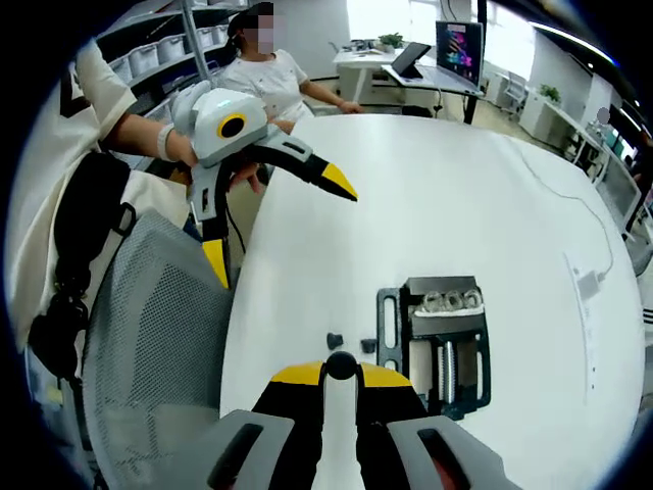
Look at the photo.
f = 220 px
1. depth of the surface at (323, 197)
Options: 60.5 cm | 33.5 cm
33.5 cm
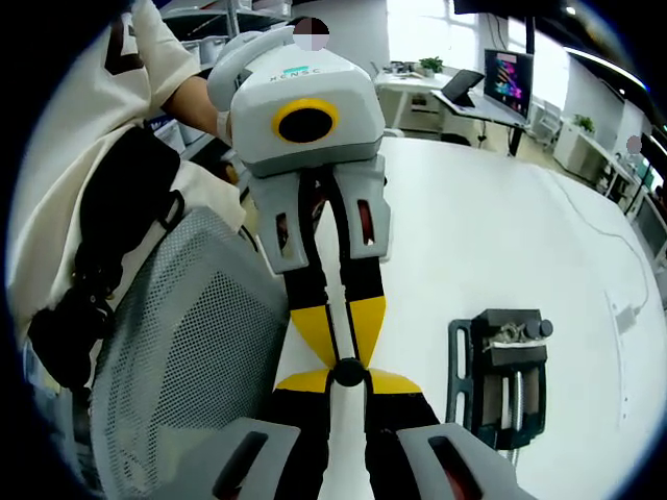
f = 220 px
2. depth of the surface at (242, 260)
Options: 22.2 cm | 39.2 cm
22.2 cm
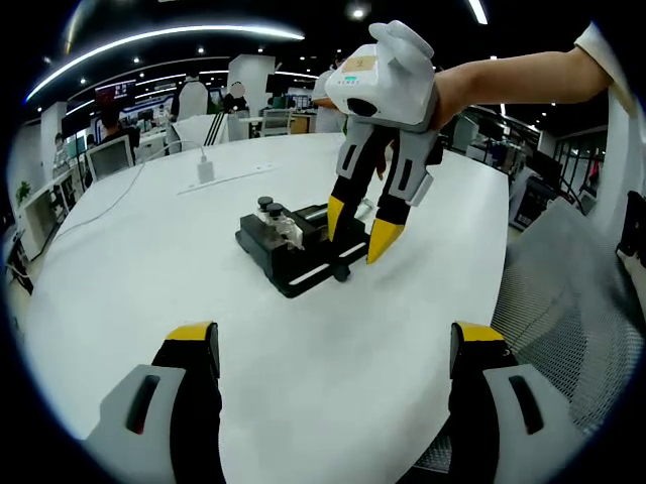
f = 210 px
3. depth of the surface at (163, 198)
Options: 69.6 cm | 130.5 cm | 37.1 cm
37.1 cm
